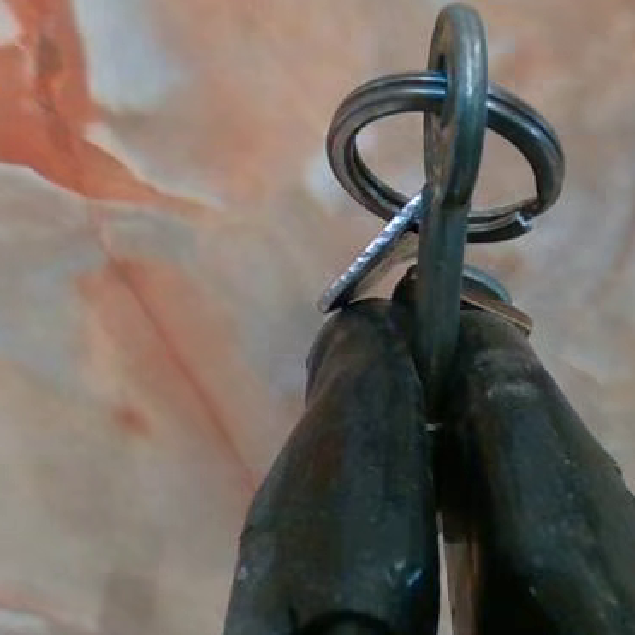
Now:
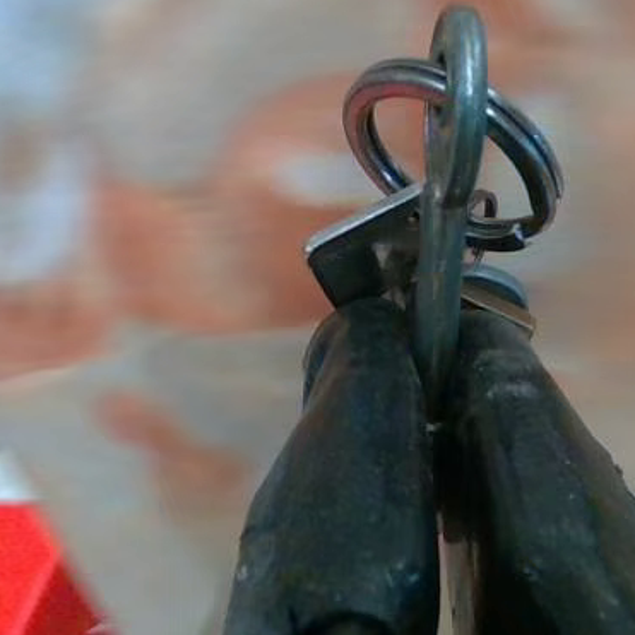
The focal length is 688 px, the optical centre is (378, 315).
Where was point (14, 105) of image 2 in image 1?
out of view
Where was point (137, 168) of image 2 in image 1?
out of view
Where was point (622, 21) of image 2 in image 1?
out of view
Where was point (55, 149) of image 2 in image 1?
out of view
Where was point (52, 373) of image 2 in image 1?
out of view
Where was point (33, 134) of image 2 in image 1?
out of view
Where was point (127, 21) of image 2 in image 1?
out of view
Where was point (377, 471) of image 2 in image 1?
on the gripper
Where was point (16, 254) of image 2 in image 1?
out of view
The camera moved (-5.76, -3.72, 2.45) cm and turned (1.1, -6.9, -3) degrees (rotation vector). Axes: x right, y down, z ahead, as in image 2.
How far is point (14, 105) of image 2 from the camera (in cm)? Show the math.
In image 1: out of view, so can't triangulate
Estimated depth ≈ 13.3 cm
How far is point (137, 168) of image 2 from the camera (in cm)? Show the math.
In image 1: out of view, so can't triangulate
Estimated depth ≈ 13.7 cm
